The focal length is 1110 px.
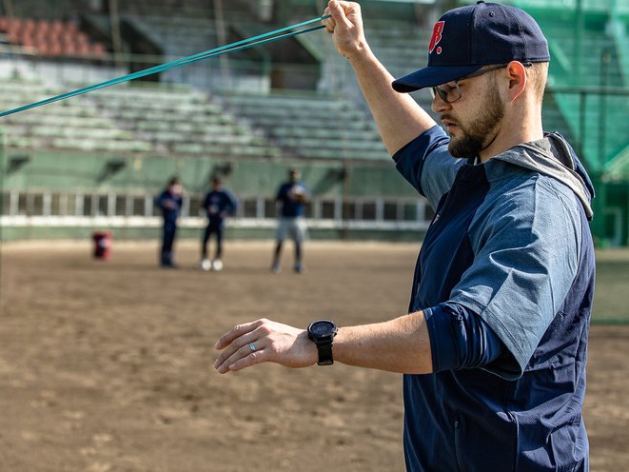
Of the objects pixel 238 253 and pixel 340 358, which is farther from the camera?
pixel 238 253

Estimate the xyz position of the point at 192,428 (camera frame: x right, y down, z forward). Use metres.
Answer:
(-0.87, 1.38, 8.05)

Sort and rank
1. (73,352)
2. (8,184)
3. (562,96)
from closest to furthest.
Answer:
1. (73,352)
2. (562,96)
3. (8,184)

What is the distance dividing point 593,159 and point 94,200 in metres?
14.8

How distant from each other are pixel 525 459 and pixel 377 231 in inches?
1279

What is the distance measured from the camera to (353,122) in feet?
120

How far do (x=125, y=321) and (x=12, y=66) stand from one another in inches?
890

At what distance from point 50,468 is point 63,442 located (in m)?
0.67

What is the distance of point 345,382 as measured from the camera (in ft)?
33.0

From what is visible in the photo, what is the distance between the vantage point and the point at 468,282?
85.8 inches

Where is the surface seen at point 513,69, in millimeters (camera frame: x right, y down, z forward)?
(436, -364, 2422)

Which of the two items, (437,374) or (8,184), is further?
(8,184)

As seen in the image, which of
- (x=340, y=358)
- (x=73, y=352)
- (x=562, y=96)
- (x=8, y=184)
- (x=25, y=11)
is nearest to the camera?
(x=340, y=358)

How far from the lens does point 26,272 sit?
21.2 m

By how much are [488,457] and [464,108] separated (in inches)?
30.0

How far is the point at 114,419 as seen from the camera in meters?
8.30

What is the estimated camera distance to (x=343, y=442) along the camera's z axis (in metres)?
7.68

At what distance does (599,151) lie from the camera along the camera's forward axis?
2211 centimetres

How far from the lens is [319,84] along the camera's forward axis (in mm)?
36761

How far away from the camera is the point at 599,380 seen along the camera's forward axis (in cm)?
1012

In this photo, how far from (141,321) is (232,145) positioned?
21.0 m

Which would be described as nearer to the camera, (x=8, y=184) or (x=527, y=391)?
(x=527, y=391)

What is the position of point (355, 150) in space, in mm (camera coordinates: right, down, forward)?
(1315, -2737, 35662)
